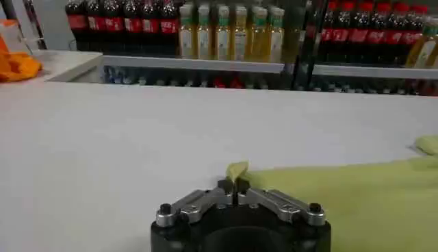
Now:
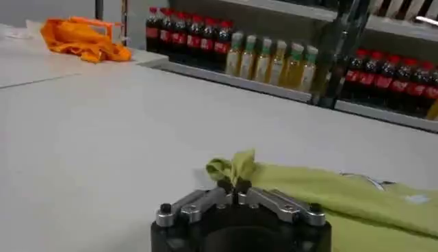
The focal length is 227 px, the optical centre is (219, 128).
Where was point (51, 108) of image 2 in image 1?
out of view
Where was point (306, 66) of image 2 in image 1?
[273, 32]
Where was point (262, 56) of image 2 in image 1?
[221, 29]
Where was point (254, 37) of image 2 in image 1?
[206, 7]
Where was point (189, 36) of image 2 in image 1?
[126, 19]
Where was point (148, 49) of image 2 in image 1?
[77, 44]
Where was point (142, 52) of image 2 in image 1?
[63, 54]
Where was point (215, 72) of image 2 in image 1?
[167, 58]
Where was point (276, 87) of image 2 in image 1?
[243, 63]
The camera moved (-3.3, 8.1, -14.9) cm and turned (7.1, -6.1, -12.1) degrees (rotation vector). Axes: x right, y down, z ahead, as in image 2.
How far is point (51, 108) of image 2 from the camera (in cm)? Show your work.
In image 1: out of view, so can't triangulate
Depth ≈ 30.2 cm
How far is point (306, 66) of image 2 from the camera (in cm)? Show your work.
In image 1: (273, 32)
Lens distortion: small
With the camera's turn undone = (273, 32) rotated by (-7.1, 6.1, 12.1) degrees = (313, 76)
Shift in y = 76 - 66 = 10 px
Pixels from centre = 76 - 128 = -52 px
Depth = (focal length · move down - pixels from centre · move ahead) / shift = (227 · 8.1 - (-52) · (-14.9)) / 10 = (1838.7 - 774.8) / 10 = 1063.9 / 10 = 106.4 cm
